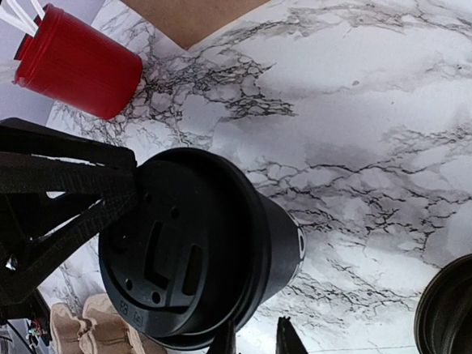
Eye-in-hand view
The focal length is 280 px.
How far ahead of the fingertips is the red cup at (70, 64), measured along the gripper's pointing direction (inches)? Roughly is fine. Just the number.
9

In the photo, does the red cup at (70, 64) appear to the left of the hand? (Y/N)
Y

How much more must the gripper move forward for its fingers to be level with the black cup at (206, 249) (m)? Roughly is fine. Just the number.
0.01

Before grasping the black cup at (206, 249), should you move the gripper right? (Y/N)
N

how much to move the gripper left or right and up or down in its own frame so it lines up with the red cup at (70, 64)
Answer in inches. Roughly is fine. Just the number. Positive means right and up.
-8, 4

